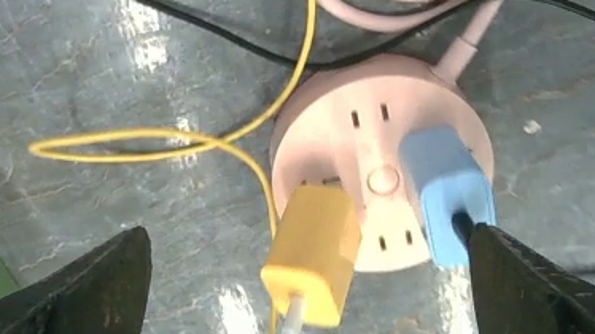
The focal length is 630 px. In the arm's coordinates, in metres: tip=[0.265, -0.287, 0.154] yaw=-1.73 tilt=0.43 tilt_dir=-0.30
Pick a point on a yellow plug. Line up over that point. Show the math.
Yellow plug: pixel (312, 258)
Where the gripper would land: (292, 75)
Gap right in the picture ≈ 0.004 m
Gap up in the picture ≈ -0.053 m
Picture right, in the arm's axes = (cos(yaw), sin(yaw)) = (cos(-1.73), sin(-1.73)) = (-0.159, -0.987)
Picture up, in the arm's axes = (-sin(yaw), cos(yaw)) = (0.987, -0.159)
Move = gap right × picture right + gap up × picture up = 0.004 × (-0.159, -0.987) + (-0.053) × (0.987, -0.159) = (-0.053, 0.004) m
New position = tip + move = (0.265, -0.287) + (-0.053, 0.004) = (0.212, -0.283) m
Distance to move = √((-0.053)² + 0.004²) = 0.053 m
Lined up already (within 0.02 m)? 0.053 ≥ 0.02, so no
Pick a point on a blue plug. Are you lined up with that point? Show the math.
Blue plug: pixel (454, 194)
Where the gripper would land: (292, 75)
Gap right in the picture ≈ 0.059 m
Gap up in the picture ≈ -0.032 m
Picture right, in the arm's axes = (cos(yaw), sin(yaw)) = (cos(-1.73), sin(-1.73)) = (-0.159, -0.987)
Picture up, in the arm's axes = (-sin(yaw), cos(yaw)) = (0.987, -0.159)
Move = gap right × picture right + gap up × picture up = 0.059 × (-0.159, -0.987) + (-0.032) × (0.987, -0.159) = (-0.041, -0.053) m
New position = tip + move = (0.265, -0.287) + (-0.041, -0.053) = (0.224, -0.340) m
Distance to move = √((-0.041)² + (-0.053)²) = 0.067 m
Lined up (within 0.02 m)? 0.067 ≥ 0.02, so no
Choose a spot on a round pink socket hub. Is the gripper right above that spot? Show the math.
Round pink socket hub: pixel (344, 124)
Where the gripper would land: (292, 75)
Gap right in the picture ≈ 0.021 m
Gap up in the picture ≈ -0.019 m
Picture right, in the arm's axes = (cos(yaw), sin(yaw)) = (cos(-1.73), sin(-1.73)) = (-0.159, -0.987)
Picture up, in the arm's axes = (-sin(yaw), cos(yaw)) = (0.987, -0.159)
Move = gap right × picture right + gap up × picture up = 0.021 × (-0.159, -0.987) + (-0.019) × (0.987, -0.159) = (-0.022, -0.018) m
New position = tip + move = (0.265, -0.287) + (-0.022, -0.018) = (0.243, -0.305) m
Distance to move = √((-0.022)² + (-0.018)²) = 0.028 m
Lined up (within 0.02 m)? 0.028 ≥ 0.02, so no
